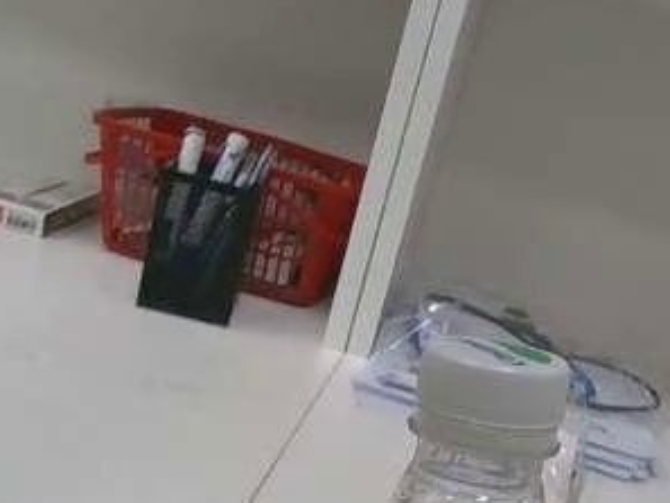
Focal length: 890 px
quick check: the spot at (668, 231) or the spot at (664, 429) closer to cam?
[1] the spot at (664, 429)
[2] the spot at (668, 231)

[1] the spot at (664, 429)

Range to the spot at (303, 66)?
[1] 35.7 inches
[2] 53.4 inches

[1] 35.7 inches

If I'm looking through this camera, how far away is the spot at (463, 172)?
[1] 35.3 inches
[2] 16.1 inches

[1] 35.3 inches

Which has the lower depth value, the spot at (131, 116) or the spot at (639, 384)?
[1] the spot at (131, 116)
[2] the spot at (639, 384)

[2] the spot at (639, 384)

